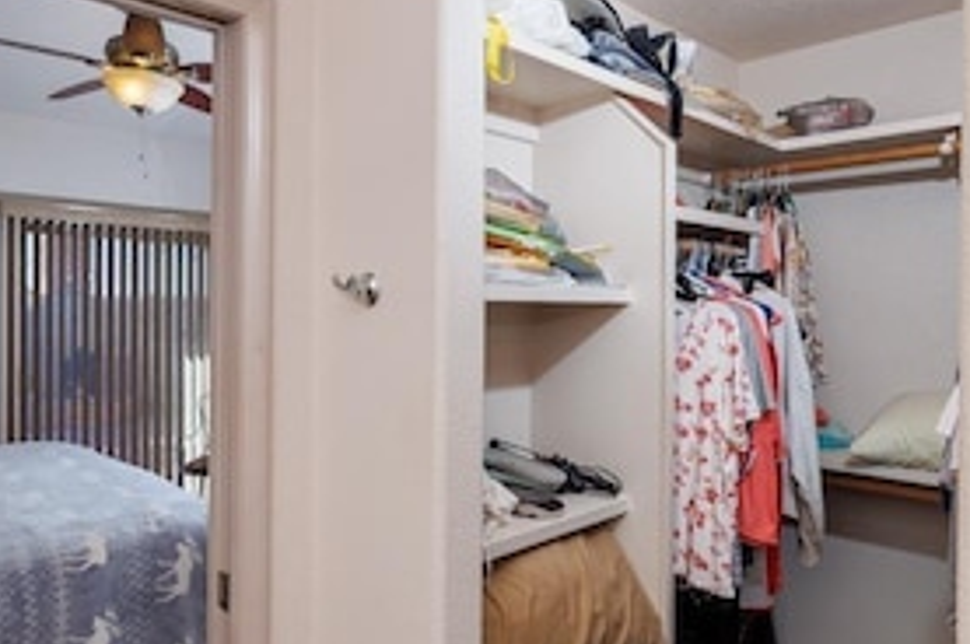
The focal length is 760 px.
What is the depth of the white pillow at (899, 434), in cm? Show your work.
Edges: (850, 443), (945, 443)
Actual span ≈ 30.1 cm
Apparent span = 945 - 850 = 95 px
Depth = focal length × actual span / apparent span = 760 × 30.1 / 95 = 240.8 cm
